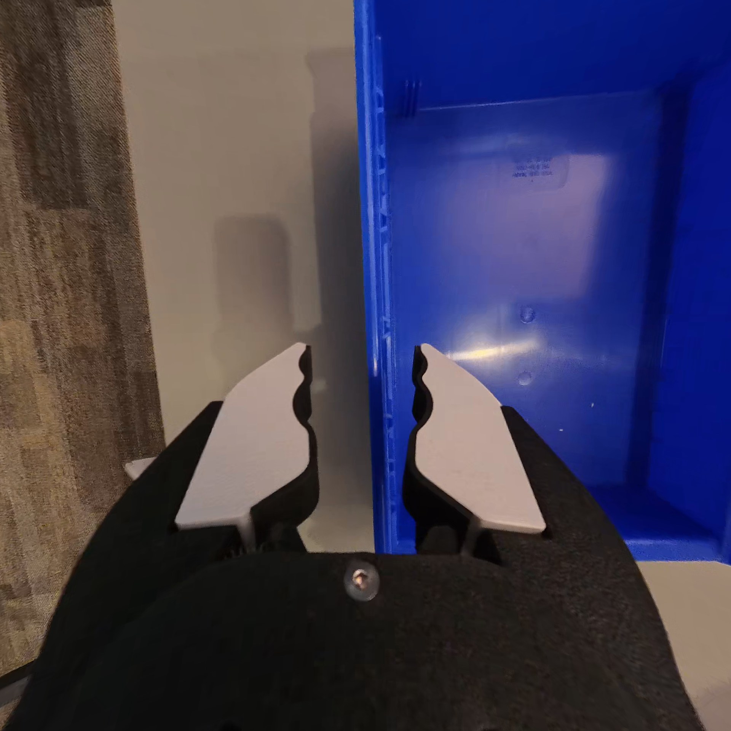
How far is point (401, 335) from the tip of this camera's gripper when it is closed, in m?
0.079

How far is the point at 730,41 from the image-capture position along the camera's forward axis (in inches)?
6.10

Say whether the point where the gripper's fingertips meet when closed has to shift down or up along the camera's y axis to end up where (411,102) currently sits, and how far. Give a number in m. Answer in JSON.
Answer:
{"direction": "up", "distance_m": 0.149}

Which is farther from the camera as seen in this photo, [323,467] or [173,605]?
[323,467]

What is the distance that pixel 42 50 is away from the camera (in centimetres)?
85.3

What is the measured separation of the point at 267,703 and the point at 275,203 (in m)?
0.233

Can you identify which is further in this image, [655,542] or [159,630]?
[655,542]

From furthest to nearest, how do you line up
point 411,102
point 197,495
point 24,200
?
point 24,200 > point 411,102 > point 197,495

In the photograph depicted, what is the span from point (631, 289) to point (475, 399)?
0.192 metres

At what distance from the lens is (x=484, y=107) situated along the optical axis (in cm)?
19.3

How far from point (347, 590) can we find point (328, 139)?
23.8 cm

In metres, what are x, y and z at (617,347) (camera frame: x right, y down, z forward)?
(0.174, -0.013, 0.212)

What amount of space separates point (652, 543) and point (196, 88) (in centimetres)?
40.1

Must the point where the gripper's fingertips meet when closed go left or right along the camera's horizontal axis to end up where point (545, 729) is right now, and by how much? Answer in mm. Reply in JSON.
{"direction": "right", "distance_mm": 22}

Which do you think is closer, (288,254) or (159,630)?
(159,630)

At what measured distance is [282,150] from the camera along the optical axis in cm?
20.2

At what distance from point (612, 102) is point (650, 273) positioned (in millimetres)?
109

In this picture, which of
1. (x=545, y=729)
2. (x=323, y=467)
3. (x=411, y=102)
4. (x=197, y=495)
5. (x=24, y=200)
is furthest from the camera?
(x=24, y=200)

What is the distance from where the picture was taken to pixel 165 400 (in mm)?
234

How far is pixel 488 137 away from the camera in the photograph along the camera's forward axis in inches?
7.70

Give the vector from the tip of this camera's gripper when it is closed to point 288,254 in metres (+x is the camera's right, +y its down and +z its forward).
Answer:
(-0.053, -0.069, 0.069)

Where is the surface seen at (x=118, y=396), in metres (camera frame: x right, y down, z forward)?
(-0.815, 0.102, 1.010)

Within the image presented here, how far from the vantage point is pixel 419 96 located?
183mm

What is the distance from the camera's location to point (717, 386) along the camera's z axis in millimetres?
179

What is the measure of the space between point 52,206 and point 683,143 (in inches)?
54.91

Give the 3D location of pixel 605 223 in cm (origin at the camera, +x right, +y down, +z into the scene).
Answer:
(15.7, -9.3, 20.0)

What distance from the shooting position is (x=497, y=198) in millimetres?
201
